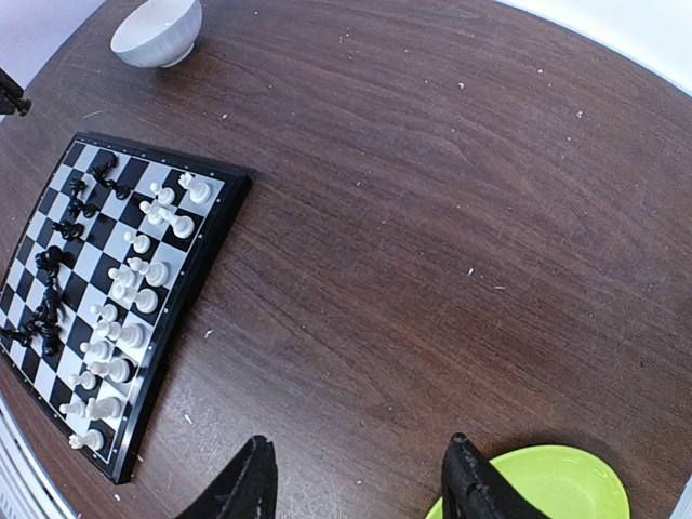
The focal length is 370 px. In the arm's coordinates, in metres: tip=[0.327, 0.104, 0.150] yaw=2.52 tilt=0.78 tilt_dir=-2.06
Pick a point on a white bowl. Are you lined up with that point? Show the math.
White bowl: at (157, 37)
Going straight down, the gripper lands at: (385, 417)
Gap right in the picture ≈ -0.215 m
Gap up in the picture ≈ 0.348 m
Picture right, in the arm's axes = (cos(yaw), sin(yaw)) = (cos(2.52), sin(2.52)) = (-0.813, 0.582)
Picture up, in the arm's axes = (-sin(yaw), cos(yaw)) = (-0.582, -0.813)
Move = gap right × picture right + gap up × picture up = -0.215 × (-0.813, 0.582) + 0.348 × (-0.582, -0.813) = (-0.028, -0.408) m
New position = tip + move = (0.327, 0.104) + (-0.028, -0.408) = (0.299, -0.304) m
Distance to move = √((-0.028)² + (-0.408)²) = 0.409 m
Lined up (within 0.02 m)? 0.409 ≥ 0.02, so no
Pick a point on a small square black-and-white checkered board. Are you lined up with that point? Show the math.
Small square black-and-white checkered board: at (102, 249)
Going straight down, the gripper lands at: (385, 417)
Gap right in the picture ≈ -0.246 m
Gap up in the picture ≈ 0.129 m
Picture right, in the arm's axes = (cos(yaw), sin(yaw)) = (cos(2.52), sin(2.52)) = (-0.813, 0.582)
Picture up, in the arm's axes = (-sin(yaw), cos(yaw)) = (-0.582, -0.813)
Move = gap right × picture right + gap up × picture up = -0.246 × (-0.813, 0.582) + 0.129 × (-0.582, -0.813) = (0.125, -0.248) m
New position = tip + move = (0.327, 0.104) + (0.125, -0.248) = (0.452, -0.144) m
Distance to move = √(0.125² + (-0.248)²) = 0.278 m
Lined up (within 0.02 m)? 0.278 ≥ 0.02, so no
